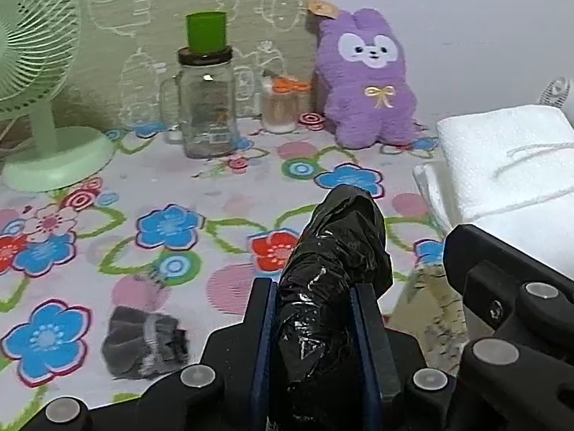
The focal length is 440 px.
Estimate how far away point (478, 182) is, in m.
0.129
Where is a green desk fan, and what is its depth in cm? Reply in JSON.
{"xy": [6, 50], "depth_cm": 37.1}
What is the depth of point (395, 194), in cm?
51.5
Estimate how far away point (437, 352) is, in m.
0.207
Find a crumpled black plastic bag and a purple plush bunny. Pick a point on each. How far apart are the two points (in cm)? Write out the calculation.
Crumpled black plastic bag: pixel (336, 251), depth ≈ 11.0 cm
Purple plush bunny: pixel (369, 78), depth ≈ 60.5 cm
Gap in the image plane ≈ 17.5 cm
Depth gap = 60.5 − 11.0 = 49.5 cm
Total distance = √(gap in the image plane² + depth gap²) = √(17.5² + 49.5²) = 52.5 cm
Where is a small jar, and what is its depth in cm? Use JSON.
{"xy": [284, 104], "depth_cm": 63.8}
